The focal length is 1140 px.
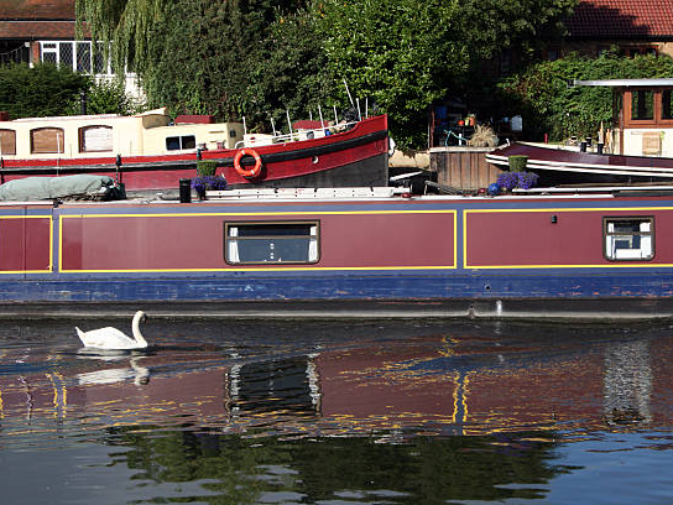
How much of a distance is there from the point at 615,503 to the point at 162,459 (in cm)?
421

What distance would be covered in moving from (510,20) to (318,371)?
82.0ft

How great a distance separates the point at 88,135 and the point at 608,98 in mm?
16607

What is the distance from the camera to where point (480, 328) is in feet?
55.5

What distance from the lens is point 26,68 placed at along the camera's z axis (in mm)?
37880

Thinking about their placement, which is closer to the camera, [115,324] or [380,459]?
[380,459]

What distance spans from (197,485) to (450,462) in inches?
94.0

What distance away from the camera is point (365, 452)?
1107 cm

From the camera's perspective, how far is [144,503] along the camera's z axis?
9.84 meters

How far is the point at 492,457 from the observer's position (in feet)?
35.9

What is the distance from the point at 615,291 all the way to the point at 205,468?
8.29 m

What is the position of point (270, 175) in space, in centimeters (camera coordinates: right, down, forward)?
(-167, -195, 2864)

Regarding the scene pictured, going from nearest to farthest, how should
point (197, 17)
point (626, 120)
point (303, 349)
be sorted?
point (303, 349), point (626, 120), point (197, 17)

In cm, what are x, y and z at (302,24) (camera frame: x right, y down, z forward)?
(-107, -716, 3568)

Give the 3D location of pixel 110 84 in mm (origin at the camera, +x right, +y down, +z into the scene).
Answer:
(-7662, -5689, 38560)

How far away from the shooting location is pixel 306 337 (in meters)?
16.6

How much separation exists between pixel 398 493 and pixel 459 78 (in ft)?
86.7

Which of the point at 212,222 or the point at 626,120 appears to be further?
the point at 626,120

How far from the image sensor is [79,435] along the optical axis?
461 inches

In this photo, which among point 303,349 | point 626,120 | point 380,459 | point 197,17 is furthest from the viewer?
point 197,17

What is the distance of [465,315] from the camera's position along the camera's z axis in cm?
1699

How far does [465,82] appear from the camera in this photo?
36.9 meters

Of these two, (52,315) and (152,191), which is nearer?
(52,315)
